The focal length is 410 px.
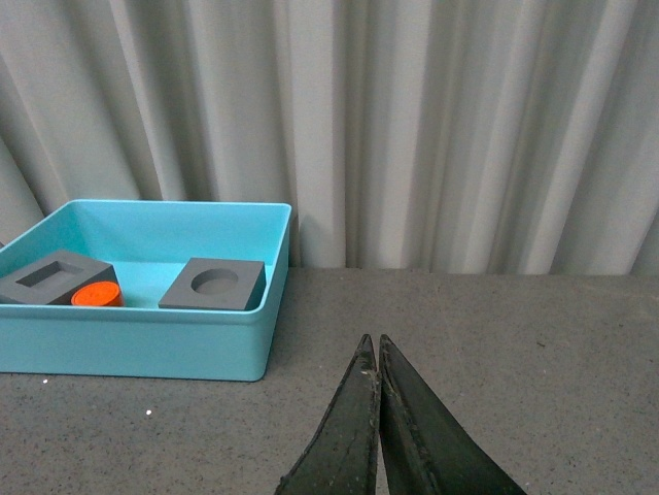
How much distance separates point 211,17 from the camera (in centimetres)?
47.0

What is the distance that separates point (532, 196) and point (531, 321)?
186mm

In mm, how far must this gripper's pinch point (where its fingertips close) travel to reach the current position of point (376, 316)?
432

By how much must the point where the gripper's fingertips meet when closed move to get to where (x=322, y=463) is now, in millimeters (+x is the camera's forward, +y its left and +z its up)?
(-39, 9, -9)

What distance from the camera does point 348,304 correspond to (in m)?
0.55

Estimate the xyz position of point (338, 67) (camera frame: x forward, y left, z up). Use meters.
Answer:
(0.483, -0.009, 0.219)

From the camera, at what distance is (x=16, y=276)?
45.4 centimetres

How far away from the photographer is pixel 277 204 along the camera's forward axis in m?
0.57

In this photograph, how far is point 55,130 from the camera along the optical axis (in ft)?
1.73

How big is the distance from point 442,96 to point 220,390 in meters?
0.44

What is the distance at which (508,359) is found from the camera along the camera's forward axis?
463 mm

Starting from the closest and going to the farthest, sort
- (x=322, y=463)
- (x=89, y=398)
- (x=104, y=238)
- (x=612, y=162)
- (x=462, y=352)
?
(x=322, y=463)
(x=89, y=398)
(x=462, y=352)
(x=612, y=162)
(x=104, y=238)

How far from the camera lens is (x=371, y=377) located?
8.1 centimetres

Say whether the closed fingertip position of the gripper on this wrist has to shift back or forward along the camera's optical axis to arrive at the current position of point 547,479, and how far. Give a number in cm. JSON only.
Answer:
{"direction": "forward", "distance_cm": 24.3}

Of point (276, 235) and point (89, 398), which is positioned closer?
point (89, 398)

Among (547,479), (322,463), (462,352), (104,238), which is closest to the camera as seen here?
(322,463)

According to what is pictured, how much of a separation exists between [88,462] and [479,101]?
0.58 m

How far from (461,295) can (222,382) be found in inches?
13.13

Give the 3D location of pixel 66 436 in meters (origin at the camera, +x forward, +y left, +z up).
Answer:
(0.374, 0.243, -0.170)

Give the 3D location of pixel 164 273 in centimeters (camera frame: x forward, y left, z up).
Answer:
(59.8, 24.3, -3.1)

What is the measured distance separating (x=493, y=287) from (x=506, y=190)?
0.14 meters

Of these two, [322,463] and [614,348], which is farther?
[614,348]

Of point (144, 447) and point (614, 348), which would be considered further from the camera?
point (614, 348)

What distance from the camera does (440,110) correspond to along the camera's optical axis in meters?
0.54

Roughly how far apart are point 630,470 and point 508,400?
0.11 m

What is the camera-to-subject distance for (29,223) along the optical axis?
1.939 feet

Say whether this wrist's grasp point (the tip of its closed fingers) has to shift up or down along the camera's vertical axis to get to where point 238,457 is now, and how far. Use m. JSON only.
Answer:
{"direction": "down", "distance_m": 0.157}
